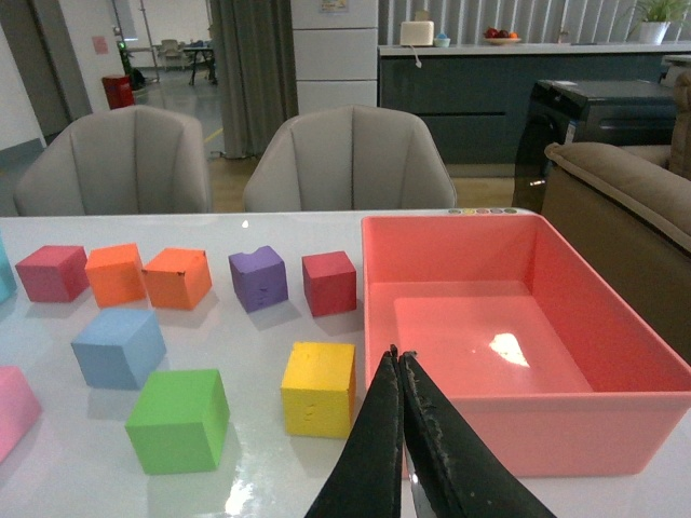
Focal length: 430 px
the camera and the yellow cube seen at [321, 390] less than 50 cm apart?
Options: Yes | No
Yes
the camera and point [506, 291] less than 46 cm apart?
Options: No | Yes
No
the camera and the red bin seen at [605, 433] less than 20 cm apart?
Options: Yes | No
No
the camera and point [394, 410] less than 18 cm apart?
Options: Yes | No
Yes
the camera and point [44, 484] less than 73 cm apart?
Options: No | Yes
Yes
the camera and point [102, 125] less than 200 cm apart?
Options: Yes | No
Yes
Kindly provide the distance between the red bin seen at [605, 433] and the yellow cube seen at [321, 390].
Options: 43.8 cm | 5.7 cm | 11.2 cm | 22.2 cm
22.2 cm
